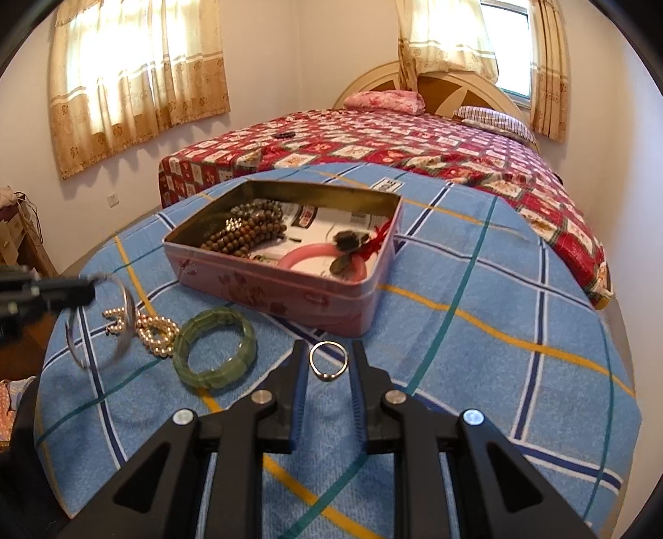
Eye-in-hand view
camera to the spot at pixel (517, 405) distance pls
Answer in millimetres.
=> 113
Compute the depth of the pink tin at (290, 290) in camera coordinates. Answer in millimetres.
=> 168
Estimate how far from the lens the bench at (501, 332) is. Answer in millimetres.
=> 158
What is the distance between the camera and the spot at pixel (533, 391)? Answer in millimetres.
=> 116
Depth comparison between the spot at pixel (193, 383) and the spot at pixel (137, 168): which is farther?
=> spot at pixel (137, 168)
Measure the straight-line distance from the pink tin at (290, 290) to the bench at (501, 332). Answer in millimetres.
=> 158
Camera-to-spot at pixel (124, 202) range? Answer in millimetres.
=> 1456
From the camera, how far is the spot at pixel (129, 401)? Answer in millimetres.
=> 122
